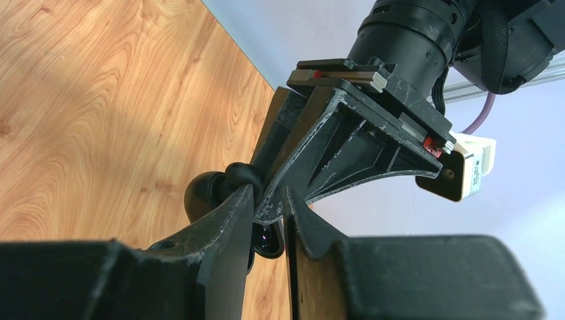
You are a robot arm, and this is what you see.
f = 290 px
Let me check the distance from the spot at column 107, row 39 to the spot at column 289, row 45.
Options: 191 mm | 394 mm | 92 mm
394 mm

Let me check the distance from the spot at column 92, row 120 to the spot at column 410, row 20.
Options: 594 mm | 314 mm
314 mm

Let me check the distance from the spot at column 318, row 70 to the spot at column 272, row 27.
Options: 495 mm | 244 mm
495 mm

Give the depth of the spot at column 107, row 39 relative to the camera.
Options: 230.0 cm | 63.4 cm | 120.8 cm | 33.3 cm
33.3 cm

